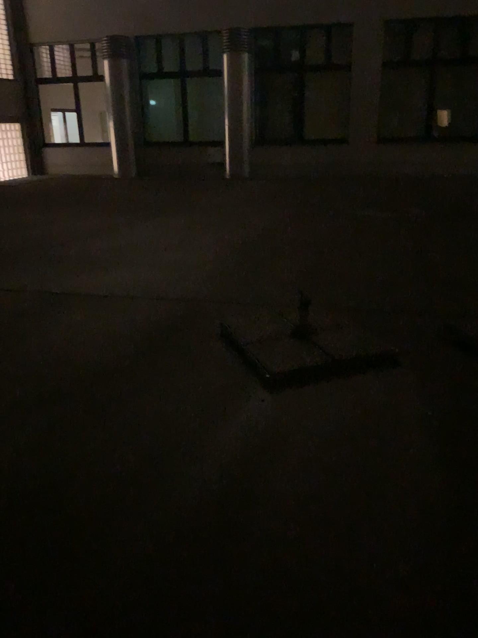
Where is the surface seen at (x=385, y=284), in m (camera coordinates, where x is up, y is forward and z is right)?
(0.24, 4.58, 1.28)

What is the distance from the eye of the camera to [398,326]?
3674 millimetres

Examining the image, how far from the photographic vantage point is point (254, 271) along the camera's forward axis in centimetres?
498

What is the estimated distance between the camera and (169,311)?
4.05 metres

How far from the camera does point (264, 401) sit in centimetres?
280

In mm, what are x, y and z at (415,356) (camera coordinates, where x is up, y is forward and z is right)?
(-272, 3244, 1090)

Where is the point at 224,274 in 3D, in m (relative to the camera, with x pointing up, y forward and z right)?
(0.35, 4.93, -0.13)

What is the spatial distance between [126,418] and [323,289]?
2303mm

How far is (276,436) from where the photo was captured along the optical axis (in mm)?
2496

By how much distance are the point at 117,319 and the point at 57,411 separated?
4.15 ft

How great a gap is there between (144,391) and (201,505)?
3.25 ft

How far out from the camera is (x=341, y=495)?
2.10m

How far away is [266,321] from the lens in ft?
11.8

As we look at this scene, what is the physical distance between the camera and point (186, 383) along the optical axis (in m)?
2.99

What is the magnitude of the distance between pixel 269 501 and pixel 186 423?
0.68 m

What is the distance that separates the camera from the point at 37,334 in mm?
3713
